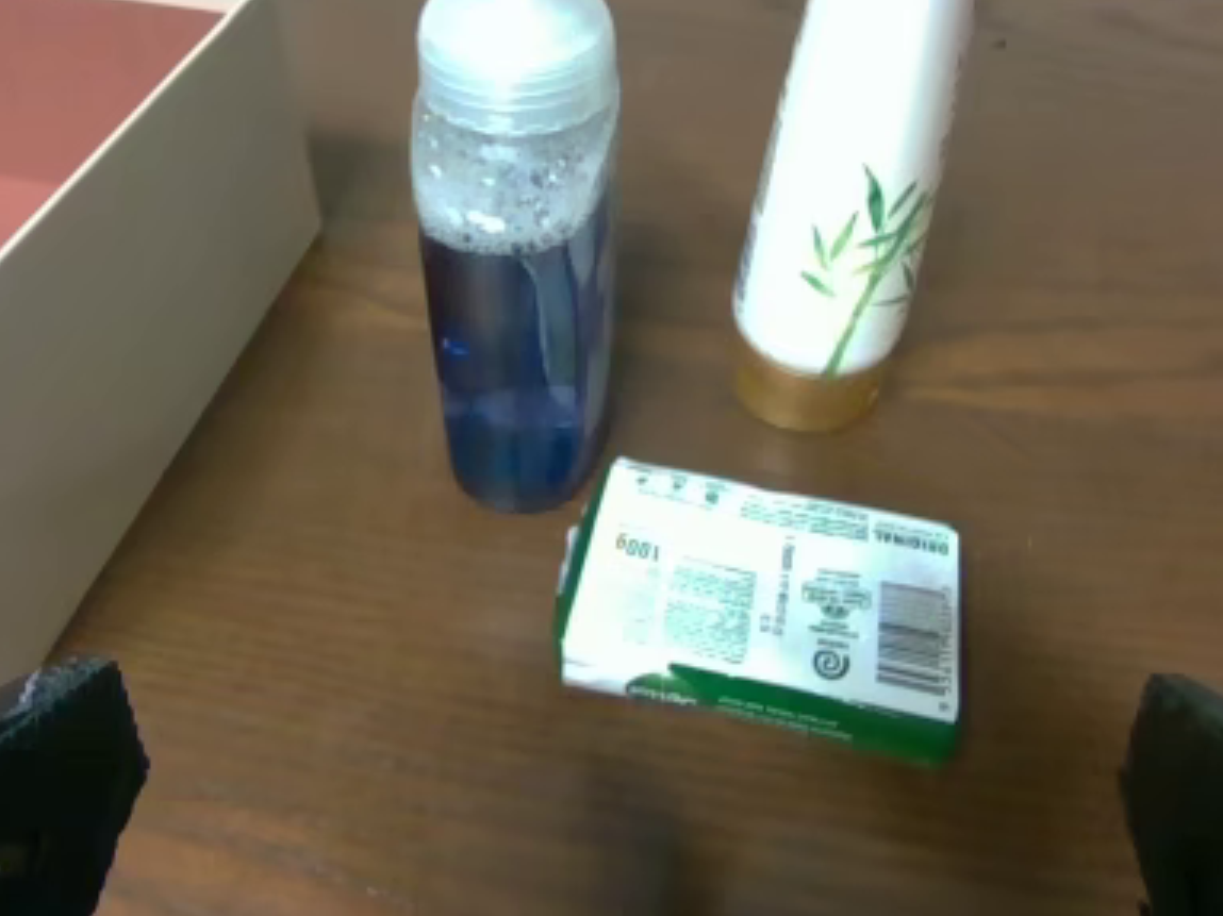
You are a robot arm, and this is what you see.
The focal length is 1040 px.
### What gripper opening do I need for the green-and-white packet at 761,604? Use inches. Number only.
2.1

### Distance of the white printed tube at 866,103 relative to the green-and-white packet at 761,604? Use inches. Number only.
4.5

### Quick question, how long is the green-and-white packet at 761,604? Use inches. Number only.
3.5

